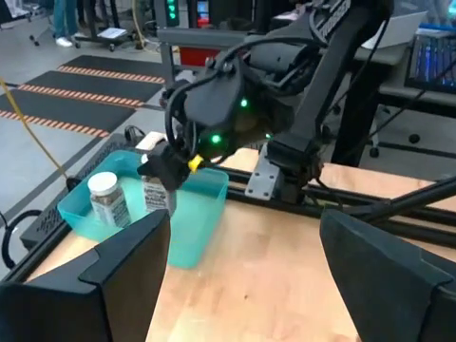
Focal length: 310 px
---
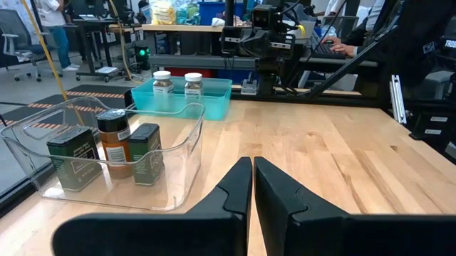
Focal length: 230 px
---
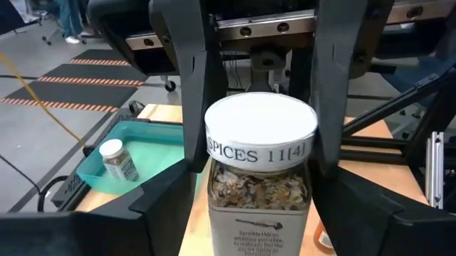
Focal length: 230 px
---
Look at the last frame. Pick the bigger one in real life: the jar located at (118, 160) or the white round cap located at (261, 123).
the jar
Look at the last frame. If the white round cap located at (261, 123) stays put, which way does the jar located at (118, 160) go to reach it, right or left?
right
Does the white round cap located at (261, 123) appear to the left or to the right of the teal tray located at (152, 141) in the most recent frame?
right
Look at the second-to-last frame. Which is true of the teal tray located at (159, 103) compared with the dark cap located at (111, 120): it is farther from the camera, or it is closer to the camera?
farther
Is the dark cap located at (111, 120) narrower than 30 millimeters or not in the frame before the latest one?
no
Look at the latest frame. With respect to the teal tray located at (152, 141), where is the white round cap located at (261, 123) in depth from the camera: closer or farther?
closer
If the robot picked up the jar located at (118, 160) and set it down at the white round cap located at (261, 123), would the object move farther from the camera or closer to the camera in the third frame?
closer
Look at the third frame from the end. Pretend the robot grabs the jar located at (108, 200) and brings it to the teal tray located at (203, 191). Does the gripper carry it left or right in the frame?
right
